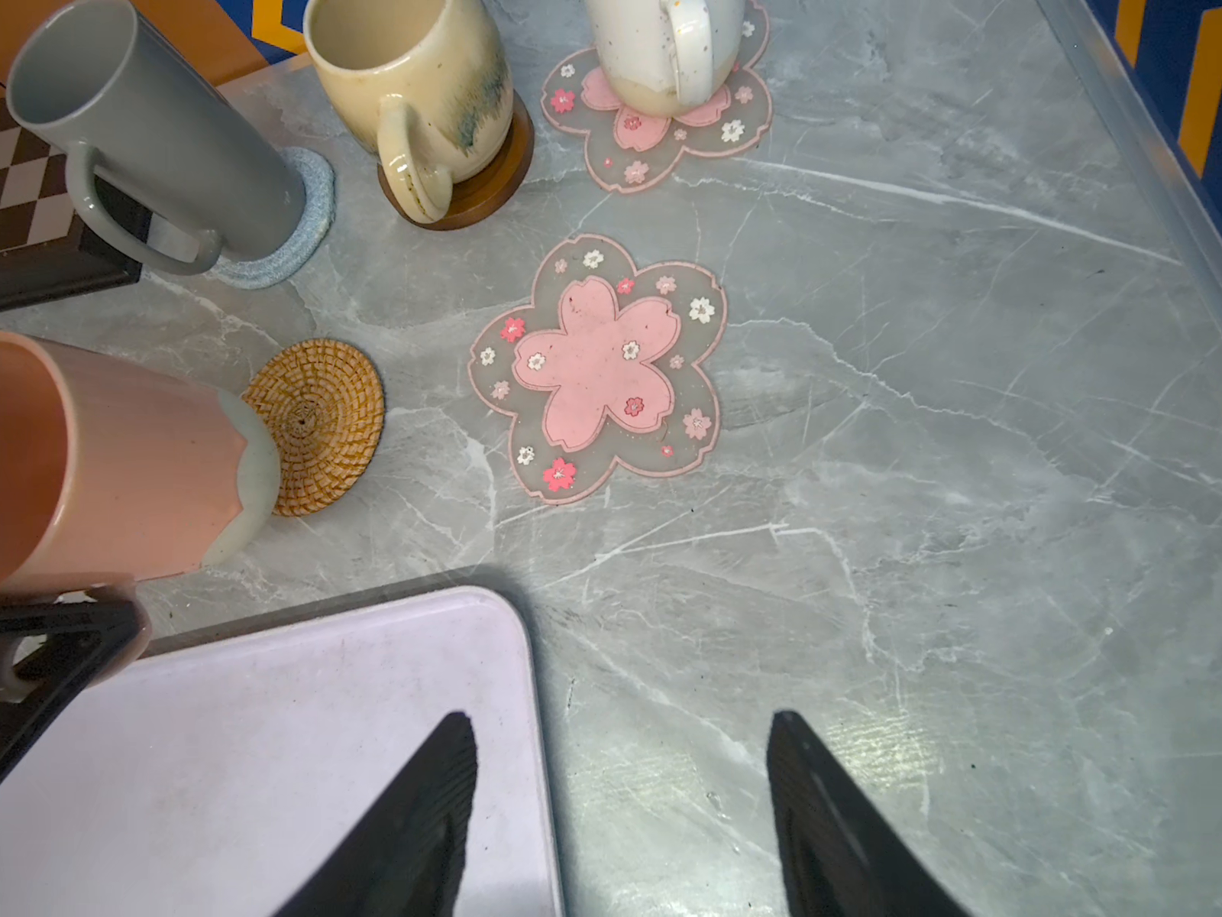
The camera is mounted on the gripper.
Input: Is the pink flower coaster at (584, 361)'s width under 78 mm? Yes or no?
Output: No
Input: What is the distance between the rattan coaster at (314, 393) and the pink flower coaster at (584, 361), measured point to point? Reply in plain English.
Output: Looks like 176 mm.
